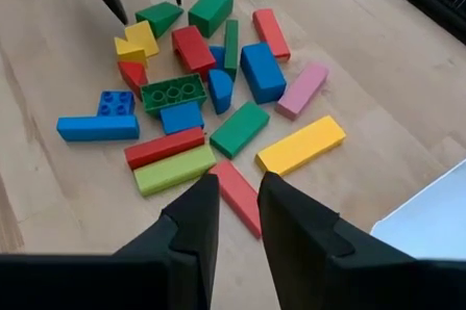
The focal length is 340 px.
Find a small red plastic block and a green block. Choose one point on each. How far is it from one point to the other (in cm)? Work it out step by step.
Small red plastic block: at (163, 147), depth ≈ 31.5 cm
Green block: at (246, 123), depth ≈ 34.3 cm
Offset across the image ≈ 8.4 cm
Depth offset = 34.3 − 31.5 = 2.8 cm
Straight-line distance = √(offset across the image² + depth offset²) = √(8.4² + 2.8²) = 8.9 cm
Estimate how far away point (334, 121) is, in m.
0.344
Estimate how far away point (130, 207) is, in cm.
31.0
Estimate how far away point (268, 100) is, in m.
0.364
